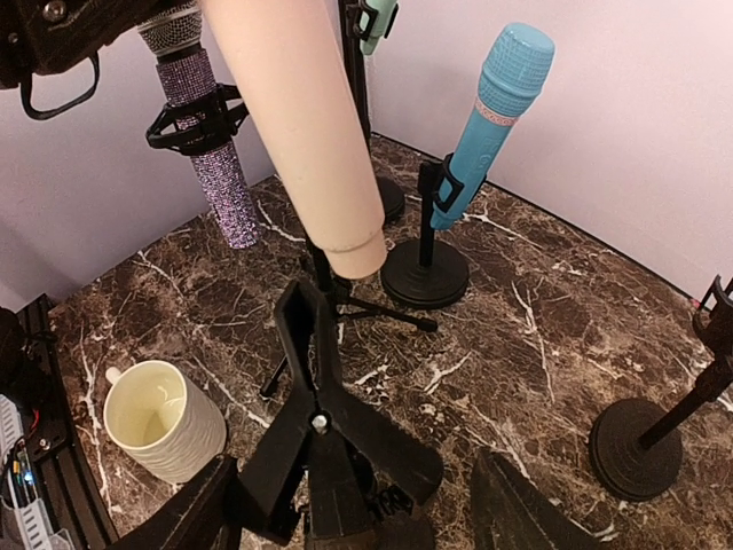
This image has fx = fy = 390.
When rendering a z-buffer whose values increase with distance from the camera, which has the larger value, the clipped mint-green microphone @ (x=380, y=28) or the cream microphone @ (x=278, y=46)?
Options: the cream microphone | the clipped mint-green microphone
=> the clipped mint-green microphone
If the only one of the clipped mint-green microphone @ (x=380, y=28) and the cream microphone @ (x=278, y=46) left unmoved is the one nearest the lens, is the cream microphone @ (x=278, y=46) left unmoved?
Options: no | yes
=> yes
